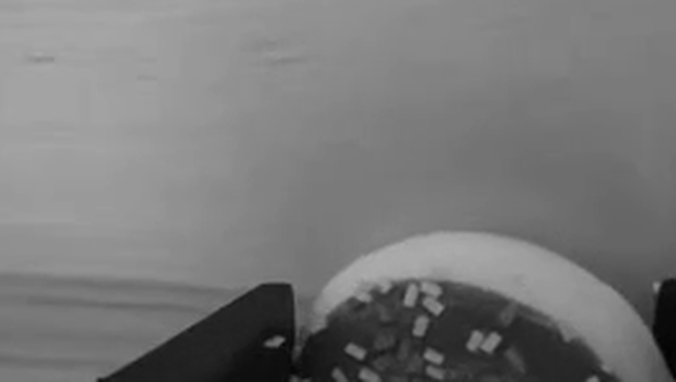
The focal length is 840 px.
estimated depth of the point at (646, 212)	96 millimetres.
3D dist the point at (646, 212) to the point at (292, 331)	45 millimetres.
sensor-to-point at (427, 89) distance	99 millimetres.
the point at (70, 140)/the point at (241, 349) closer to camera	The point at (241, 349).
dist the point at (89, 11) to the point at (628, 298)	77 millimetres.
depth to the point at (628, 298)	100 millimetres.
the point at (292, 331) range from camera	104 millimetres.
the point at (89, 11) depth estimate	109 millimetres.
